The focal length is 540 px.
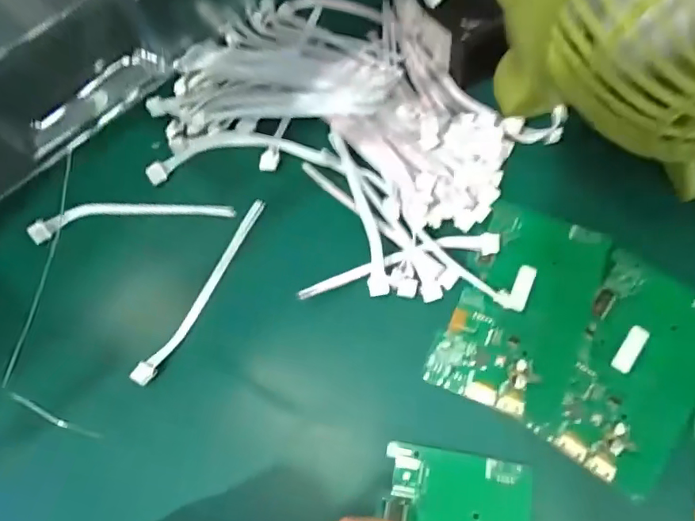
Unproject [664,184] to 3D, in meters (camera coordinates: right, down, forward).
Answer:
(0.215, -0.052, 0.349)

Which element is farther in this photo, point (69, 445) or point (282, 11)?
point (282, 11)

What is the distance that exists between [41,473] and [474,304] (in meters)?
0.27

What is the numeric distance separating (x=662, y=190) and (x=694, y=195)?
19mm

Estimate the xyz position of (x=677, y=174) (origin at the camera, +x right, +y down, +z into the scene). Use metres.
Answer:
(0.219, -0.057, 0.341)

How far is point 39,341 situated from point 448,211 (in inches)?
10.23

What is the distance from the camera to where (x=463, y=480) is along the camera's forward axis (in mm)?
293

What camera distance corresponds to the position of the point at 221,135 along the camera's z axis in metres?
0.39

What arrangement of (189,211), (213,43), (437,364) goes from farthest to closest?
(213,43) > (189,211) > (437,364)

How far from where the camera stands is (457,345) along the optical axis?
32.4cm

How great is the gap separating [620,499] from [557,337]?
0.09 metres

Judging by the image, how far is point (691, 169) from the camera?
336mm

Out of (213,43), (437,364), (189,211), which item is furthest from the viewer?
(213,43)

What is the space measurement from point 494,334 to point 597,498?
0.10m

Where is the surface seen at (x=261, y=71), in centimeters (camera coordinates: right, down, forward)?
(-6.3, -13.9, 40.1)

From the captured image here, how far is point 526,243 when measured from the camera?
1.129 feet

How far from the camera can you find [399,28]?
0.42 m

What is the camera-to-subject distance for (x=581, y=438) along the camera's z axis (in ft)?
0.96

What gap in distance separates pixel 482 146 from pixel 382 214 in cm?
8.1

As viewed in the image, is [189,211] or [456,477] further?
[189,211]

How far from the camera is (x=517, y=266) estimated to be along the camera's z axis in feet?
1.11

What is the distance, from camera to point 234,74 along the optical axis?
398 mm

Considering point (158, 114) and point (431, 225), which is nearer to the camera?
point (431, 225)
